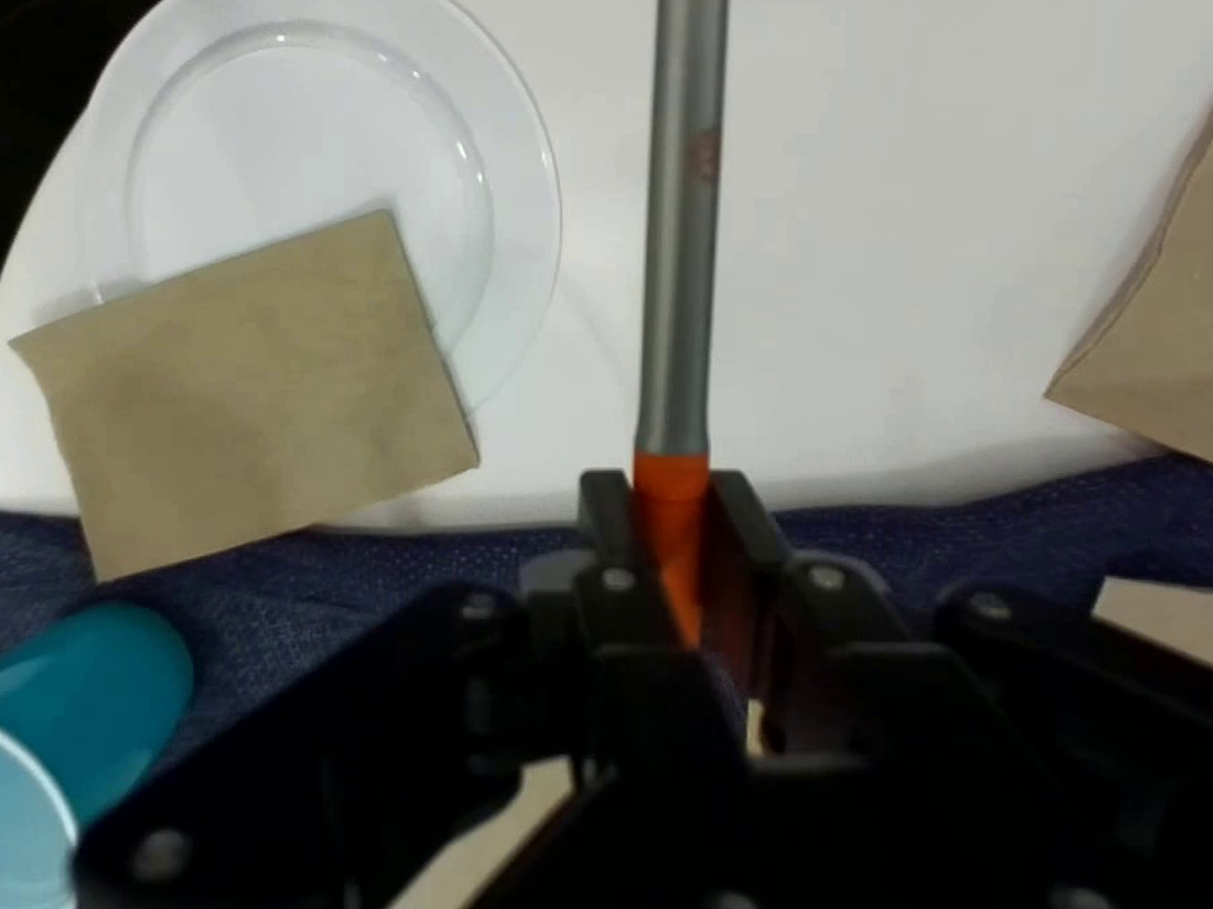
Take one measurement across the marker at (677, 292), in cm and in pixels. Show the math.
Physical size ≈ 1.0 cm
Edge pixels: (644, 291), (713, 294)
Size in the image = √((713 - 644)² + (294 - 291)²) = 69 px
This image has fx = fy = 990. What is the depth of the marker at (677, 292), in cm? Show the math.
Distance from the camera = focal length · physical size / size in the image = 990 · 1.0 / 69 = 14.3 cm
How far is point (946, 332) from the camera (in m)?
0.33
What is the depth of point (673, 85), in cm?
14.7
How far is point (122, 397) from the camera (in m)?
0.38
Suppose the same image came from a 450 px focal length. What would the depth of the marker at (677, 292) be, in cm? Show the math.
Distance from the camera = focal length · physical size / size in the image = 450 · 1.0 / 69 = 6.5 cm
